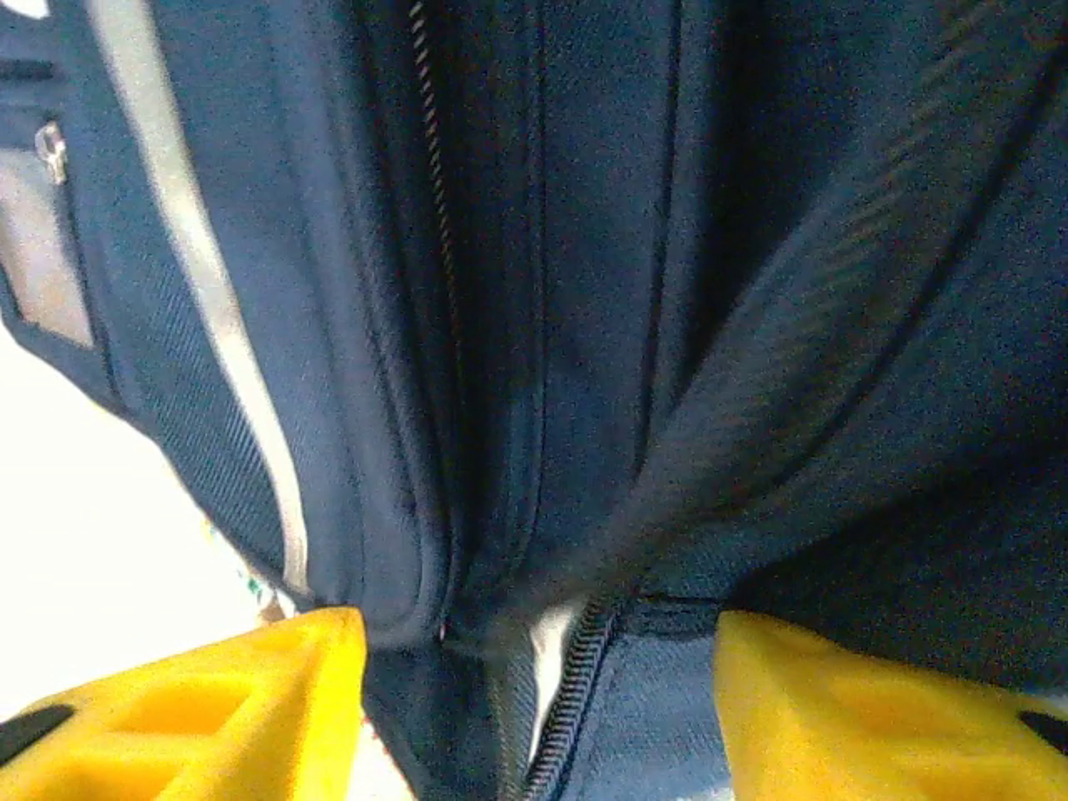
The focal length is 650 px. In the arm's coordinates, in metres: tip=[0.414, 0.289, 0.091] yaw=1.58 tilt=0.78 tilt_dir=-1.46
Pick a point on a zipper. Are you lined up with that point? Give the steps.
Zipper: pixel (588, 646)
Going straight down, the gripper lands at: (585, 605)
Error right in the picture: about 0.002 m
Error up in the picture: about -0.008 m
Picture right, in the arm's axes = (cos(yaw), sin(yaw)) = (cos(1.58), sin(1.58)) = (-0.009, 1.000)
Picture up, in the arm's axes = (-sin(yaw), cos(yaw)) = (-1.000, -0.009)
Move = error right * picture right + error up * picture up = 0.002 * (-0.009, 1.000) + (-0.008) * (-1.000, -0.009) = (0.008, 0.002) m
Target = tip + move = (0.414, 0.289) + (0.008, 0.002) = (0.422, 0.291) m
Distance to move = sqrt(0.008^2 + 0.002^2) = 0.008 m
Lined up (within 0.02 m)? 0.008 < 0.02, so yes
